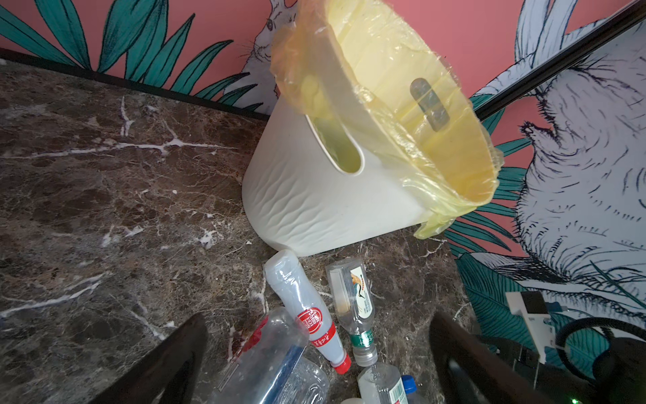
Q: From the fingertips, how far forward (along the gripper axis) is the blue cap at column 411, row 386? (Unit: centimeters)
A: The gripper's remaining advance to be level with the blue cap at column 411, row 386 is 15.4 cm.
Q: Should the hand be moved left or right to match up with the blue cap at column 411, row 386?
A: The lateral correction needed for the blue cap at column 411, row 386 is to the right.
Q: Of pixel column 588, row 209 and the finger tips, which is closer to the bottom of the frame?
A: The finger tips are nearer the bottom of the frame than pixel column 588, row 209.
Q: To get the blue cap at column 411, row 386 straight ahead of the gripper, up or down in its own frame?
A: In the end effector's frame, pointing straight at the blue cap at column 411, row 386 requires the gripper to move down.
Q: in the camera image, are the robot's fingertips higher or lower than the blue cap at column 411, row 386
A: In the camera image, the robot's fingertips appear higher than the blue cap at column 411, row 386.
